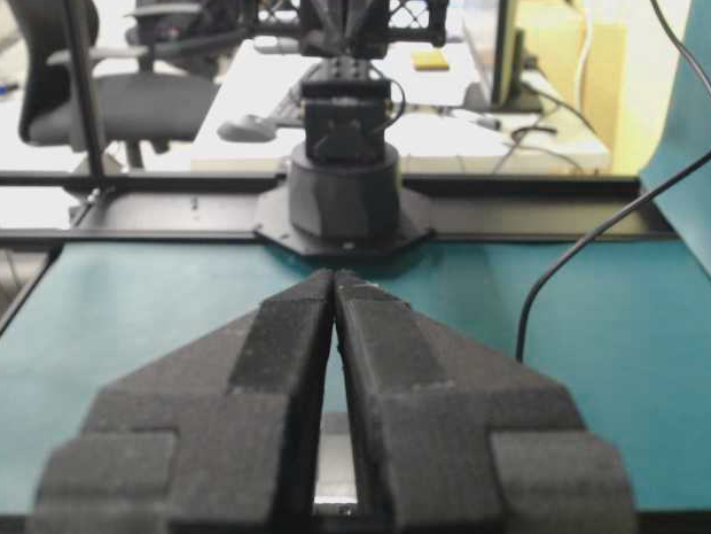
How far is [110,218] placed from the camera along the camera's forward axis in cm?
85.9

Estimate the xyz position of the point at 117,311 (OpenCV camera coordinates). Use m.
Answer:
(-0.223, 0.042, 0.697)

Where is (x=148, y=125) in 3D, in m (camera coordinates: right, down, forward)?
(-0.518, -0.353, 1.864)

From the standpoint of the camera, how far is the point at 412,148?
110.1 centimetres

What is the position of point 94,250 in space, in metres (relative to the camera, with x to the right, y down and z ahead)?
(-0.280, -0.017, 0.798)

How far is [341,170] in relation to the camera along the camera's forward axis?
2.420 ft

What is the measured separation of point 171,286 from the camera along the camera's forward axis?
0.74 meters

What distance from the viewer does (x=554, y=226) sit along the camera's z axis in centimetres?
87.2

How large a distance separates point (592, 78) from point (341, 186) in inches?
59.59

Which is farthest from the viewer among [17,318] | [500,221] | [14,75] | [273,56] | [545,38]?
[14,75]

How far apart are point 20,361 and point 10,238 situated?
0.23 m

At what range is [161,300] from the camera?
0.72 meters

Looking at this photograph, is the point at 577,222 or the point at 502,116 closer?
the point at 577,222

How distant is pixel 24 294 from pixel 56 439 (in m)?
0.22

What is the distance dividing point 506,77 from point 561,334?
2.392 feet

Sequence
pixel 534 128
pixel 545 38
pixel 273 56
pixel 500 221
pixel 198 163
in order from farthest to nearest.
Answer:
pixel 545 38 > pixel 273 56 > pixel 534 128 > pixel 198 163 > pixel 500 221

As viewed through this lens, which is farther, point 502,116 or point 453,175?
point 502,116

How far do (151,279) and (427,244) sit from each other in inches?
11.79

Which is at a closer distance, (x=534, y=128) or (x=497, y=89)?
(x=534, y=128)

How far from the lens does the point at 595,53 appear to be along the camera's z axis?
2004mm

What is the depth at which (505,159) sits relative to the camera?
1.09 m

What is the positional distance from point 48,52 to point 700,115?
1544 mm

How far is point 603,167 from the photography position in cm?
112.6
